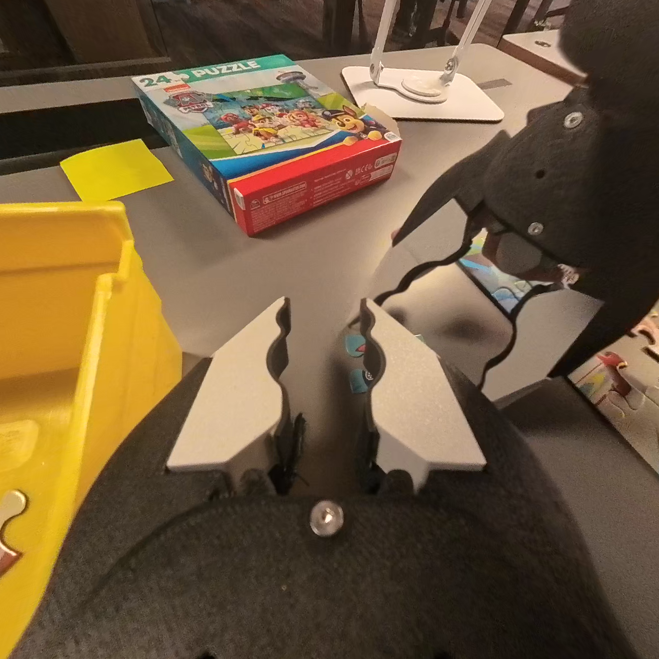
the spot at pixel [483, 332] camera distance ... 21.7 cm.
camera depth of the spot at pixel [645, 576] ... 14.7 cm.
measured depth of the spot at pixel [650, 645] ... 13.3 cm.
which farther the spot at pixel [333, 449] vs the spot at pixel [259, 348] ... The spot at pixel [333, 449].
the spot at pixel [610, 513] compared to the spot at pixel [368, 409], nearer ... The spot at pixel [368, 409].
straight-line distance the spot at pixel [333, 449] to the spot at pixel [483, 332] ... 14.6 cm.
